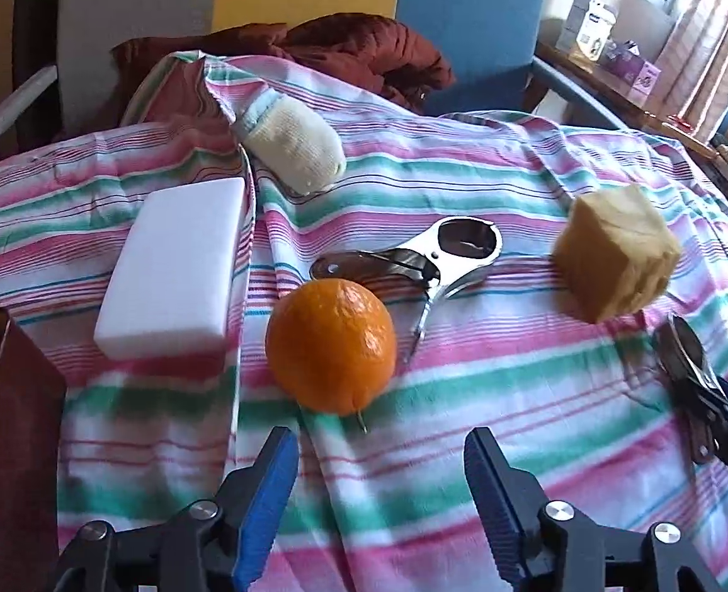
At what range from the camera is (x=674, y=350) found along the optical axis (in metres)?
0.20

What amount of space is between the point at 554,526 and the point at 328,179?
0.22m

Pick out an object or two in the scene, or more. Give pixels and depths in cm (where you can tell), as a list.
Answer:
- brown box [21,447]
- reddish-brown jacket [364,50]: 47.1 cm
- shiny metal clamp [433,258]: 19.5 cm
- cream sock [298,150]: 22.4 cm
- yellow sponge [616,255]: 19.1 cm
- white foam block [175,267]: 15.2 cm

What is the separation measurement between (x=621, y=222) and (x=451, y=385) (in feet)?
0.50

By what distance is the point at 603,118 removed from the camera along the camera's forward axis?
61.6 centimetres

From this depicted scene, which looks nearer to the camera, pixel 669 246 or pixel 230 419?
pixel 230 419

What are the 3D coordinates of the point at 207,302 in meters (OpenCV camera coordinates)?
(-0.061, 0.002, 0.142)

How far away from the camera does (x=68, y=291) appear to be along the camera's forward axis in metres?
0.17

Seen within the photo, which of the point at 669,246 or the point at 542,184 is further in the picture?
the point at 542,184

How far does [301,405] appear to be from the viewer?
0.16 metres

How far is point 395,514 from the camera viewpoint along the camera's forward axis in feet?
0.43

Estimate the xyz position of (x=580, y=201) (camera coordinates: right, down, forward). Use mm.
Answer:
(135, -63, 213)

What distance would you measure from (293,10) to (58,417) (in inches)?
31.58

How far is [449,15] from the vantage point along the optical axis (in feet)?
2.23

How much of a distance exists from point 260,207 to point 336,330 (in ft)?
0.39

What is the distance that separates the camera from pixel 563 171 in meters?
0.34

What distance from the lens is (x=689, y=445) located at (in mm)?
164

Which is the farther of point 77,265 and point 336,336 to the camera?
point 77,265
